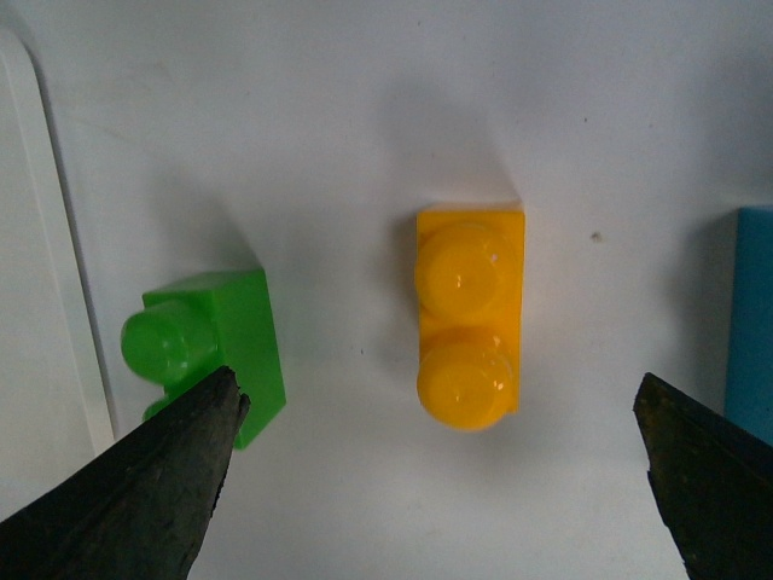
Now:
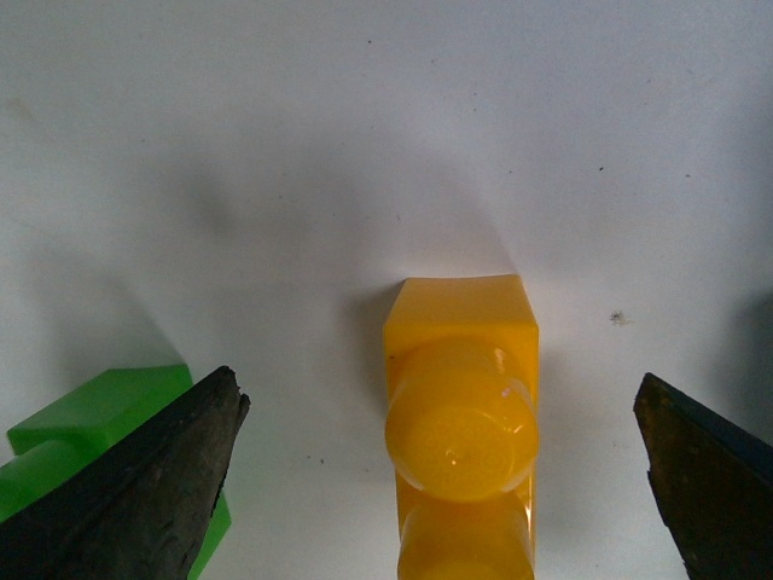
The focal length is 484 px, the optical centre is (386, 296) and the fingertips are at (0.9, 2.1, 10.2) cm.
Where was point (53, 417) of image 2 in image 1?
[172, 289]
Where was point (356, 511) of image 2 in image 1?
[387, 396]
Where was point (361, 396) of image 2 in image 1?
[397, 298]
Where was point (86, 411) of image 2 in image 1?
[195, 287]
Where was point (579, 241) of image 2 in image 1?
[567, 175]
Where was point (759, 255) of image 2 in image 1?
[704, 189]
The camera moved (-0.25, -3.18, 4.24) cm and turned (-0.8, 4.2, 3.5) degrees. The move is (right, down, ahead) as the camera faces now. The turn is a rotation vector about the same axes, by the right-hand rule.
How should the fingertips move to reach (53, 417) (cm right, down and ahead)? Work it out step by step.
Match in image 1: (172, 289)
Lens distortion: small
Corrected for the turn = (172, 289) rotated by (0.8, -4.2, -3.5) degrees = (128, 297)
Parallax in y = 297 − 417 = -120 px
Pixels from centre = 297 − 296 = 1 px
Depth = (focal length × move down − pixels from centre × move ahead) ÷ parallax = (484 × (-3.18) − 1 × 4.24) ÷ (-120) = (-1539.12 − 4.24) ÷ (-120) = -1543.36 ÷ (-120) = 12.9 cm
Right of the camera = (x − centre x) × depth ÷ focal length = (53 − 386) × 12.9 ÷ 484 = -8.9 cm
Down from the camera = (y − centre y) × depth ÷ focal length = (417 − 296) × 12.9 ÷ 484 = 3.2 cm
Offset = (right, down, depth) − fingertips = (-8.9, 3.2, 12.9) − (0.9, 2.1, 10.2) = (-9.8, 1.1, 2.7) cm
Between the fingers? no
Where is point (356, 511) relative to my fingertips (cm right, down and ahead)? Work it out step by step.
Match in image 1: (387, 396)
Lens distortion: small
Corrected for the turn = (387, 396) rotated by (0.8, -4.2, -3.5) degrees = (357, 390)
Parallax in y = 390 − 511 = -121 px
Pixels from centre = 390 − 296 = 94 px
Depth = (focal length × move down − pixels from centre × move ahead) ÷ parallax = (484 × (-3.18) − 94 × 4.24) ÷ (-121) = (-1539.12 − 398.56) ÷ (-121) = -1937.68 ÷ (-121) = 16.0 cm
Right of the camera = (x − centre x) × depth ÷ focal length = (356 − 386) × 16.0 ÷ 484 = -1.0 cm
Down from the camera = (y − centre y) × depth ÷ focal length = (511 − 296) × 16.0 ÷ 484 = 7.1 cm
Offset = (right, down, depth) − fingertips = (-1.0, 7.1, 16.0) − (0.9, 2.1, 10.2) = (-1.9, 5.0, 5.8) cm
Between the fingers? no
